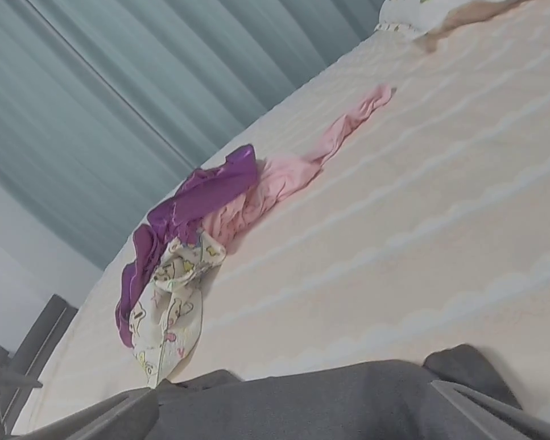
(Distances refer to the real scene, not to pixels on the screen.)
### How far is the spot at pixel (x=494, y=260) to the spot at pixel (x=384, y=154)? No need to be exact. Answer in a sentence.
The distance is about 0.2 metres.

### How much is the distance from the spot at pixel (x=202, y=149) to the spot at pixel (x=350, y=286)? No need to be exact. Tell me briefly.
Roughly 1.7 metres in a straight line.

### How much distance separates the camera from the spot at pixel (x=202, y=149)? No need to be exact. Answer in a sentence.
It's 1.7 metres away.

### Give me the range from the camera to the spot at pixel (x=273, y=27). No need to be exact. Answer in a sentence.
I'd estimate 1.3 metres.

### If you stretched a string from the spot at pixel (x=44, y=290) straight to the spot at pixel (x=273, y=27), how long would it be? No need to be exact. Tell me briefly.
~2.7 metres

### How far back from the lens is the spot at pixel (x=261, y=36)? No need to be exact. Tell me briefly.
Around 1.3 metres.

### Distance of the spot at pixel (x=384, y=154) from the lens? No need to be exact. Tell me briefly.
Depth: 0.3 metres.

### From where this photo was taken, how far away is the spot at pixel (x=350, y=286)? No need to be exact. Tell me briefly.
0.2 metres.

